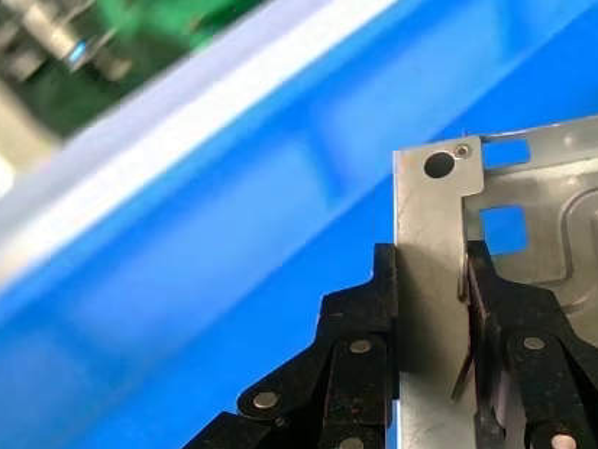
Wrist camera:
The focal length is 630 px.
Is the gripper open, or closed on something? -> The gripper is closed on the edge of a metal part.
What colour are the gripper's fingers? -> Black
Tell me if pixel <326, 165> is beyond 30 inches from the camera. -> no
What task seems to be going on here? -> Handling a sheet metal part
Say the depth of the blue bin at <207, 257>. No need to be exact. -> 12 inches
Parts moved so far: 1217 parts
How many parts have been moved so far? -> 1217 parts
